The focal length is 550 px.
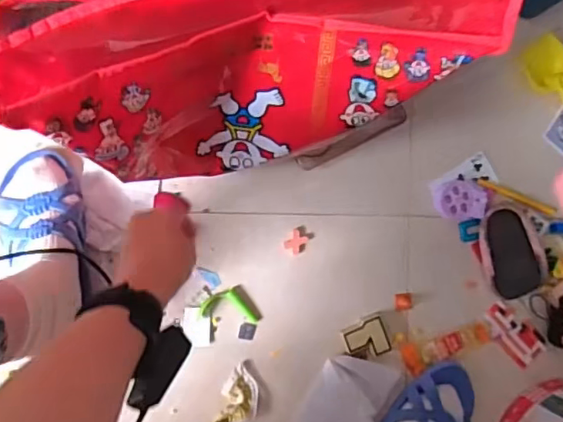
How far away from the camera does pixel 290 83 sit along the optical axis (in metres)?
0.568

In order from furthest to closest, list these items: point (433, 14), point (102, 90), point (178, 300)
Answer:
point (178, 300)
point (433, 14)
point (102, 90)

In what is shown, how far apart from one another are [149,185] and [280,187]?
16.8cm

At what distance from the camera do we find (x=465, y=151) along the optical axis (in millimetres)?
781

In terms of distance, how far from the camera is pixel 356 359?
2.414 ft

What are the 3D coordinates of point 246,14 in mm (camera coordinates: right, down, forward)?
(-33, -185, 517)

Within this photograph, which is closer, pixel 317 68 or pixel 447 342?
pixel 317 68

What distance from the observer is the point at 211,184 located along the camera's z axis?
2.314 ft

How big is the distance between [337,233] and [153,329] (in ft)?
1.199

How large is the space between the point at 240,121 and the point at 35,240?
26.2 cm

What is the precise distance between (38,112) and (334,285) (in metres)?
0.450

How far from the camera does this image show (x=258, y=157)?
630 millimetres

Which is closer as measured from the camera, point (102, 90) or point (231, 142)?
point (102, 90)

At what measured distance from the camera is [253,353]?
2.359ft

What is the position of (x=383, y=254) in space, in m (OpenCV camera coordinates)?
(0.140, 0.060, 0.760)

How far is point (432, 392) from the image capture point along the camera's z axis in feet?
2.406

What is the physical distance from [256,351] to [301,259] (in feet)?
0.438

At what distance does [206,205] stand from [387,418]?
1.215 ft

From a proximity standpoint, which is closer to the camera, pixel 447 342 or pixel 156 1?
pixel 156 1

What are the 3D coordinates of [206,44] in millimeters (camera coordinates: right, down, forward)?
(-67, -148, 488)

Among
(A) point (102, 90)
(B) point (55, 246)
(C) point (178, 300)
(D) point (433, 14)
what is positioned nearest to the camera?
(A) point (102, 90)

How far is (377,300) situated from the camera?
758 mm

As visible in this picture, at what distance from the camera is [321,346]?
74.0cm
